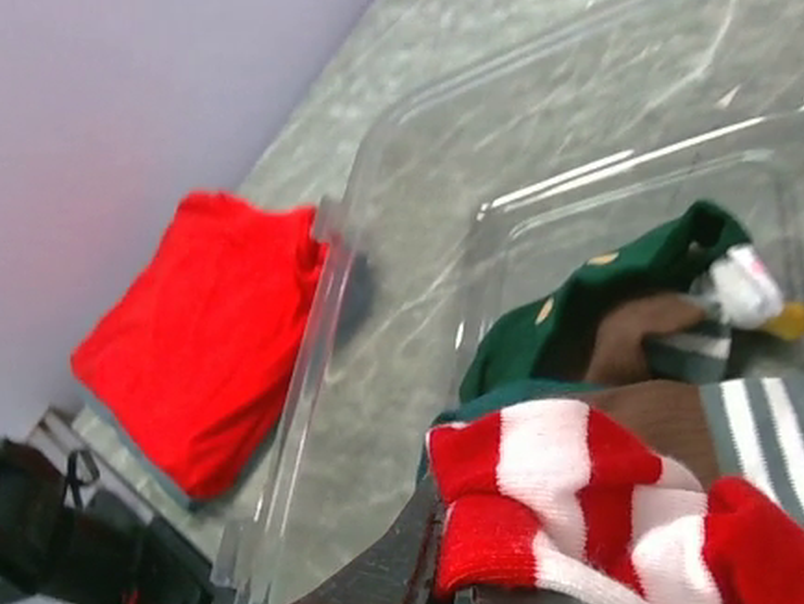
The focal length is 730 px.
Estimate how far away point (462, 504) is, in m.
0.12
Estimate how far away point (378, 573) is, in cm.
9.2
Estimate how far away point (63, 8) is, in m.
0.66
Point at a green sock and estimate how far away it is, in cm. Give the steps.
Position in the image: (541, 339)
Edge pixels: (460, 399), (735, 220)
Size in pixels = sqrt((735 - 460)^2 + (399 - 220)^2) = 328 px
Real size: about 17.6 cm
Depth = focal length * real size / size in pixels = 730 * 17.6 / 328 = 39.2 cm
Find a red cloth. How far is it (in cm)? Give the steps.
Position in the image: (188, 360)
Edge pixels: (135, 444), (304, 208)
Size in pixels = sqrt((304 - 135)^2 + (444 - 208)^2) = 290 px
Real size: about 22.2 cm
Depth = focal length * real size / size in pixels = 730 * 22.2 / 290 = 55.9 cm
